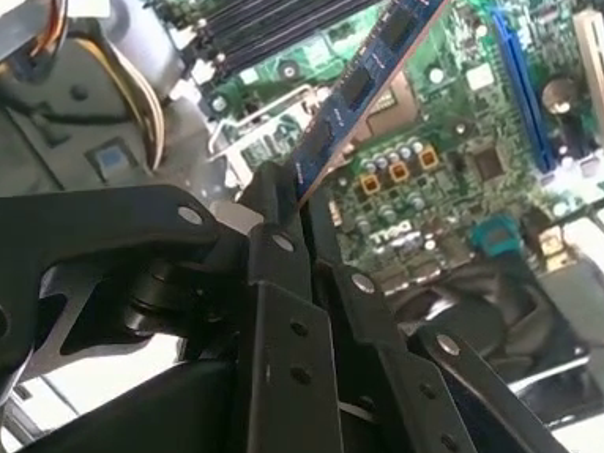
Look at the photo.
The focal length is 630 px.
<question>Distance of point (488, 213) from the lens?
(A) 397 mm
(B) 819 mm</question>
<answer>A</answer>
<question>which one closer to camera, point (18, 355) or point (158, 210)?
(A) point (18, 355)
(B) point (158, 210)</question>
<answer>A</answer>
<question>How far is point (92, 343) from me, looking through this camera?
(A) 414 mm
(B) 51 mm
(C) 103 mm
(D) 206 mm</question>
<answer>C</answer>
